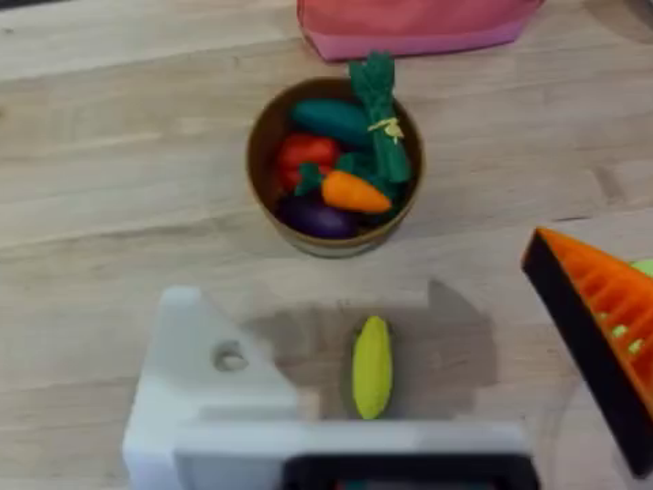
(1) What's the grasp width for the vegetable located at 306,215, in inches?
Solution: 1.1 in.
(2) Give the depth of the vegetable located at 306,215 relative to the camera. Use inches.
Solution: 16.8 in.
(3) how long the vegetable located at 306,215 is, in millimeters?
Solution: 71 mm.
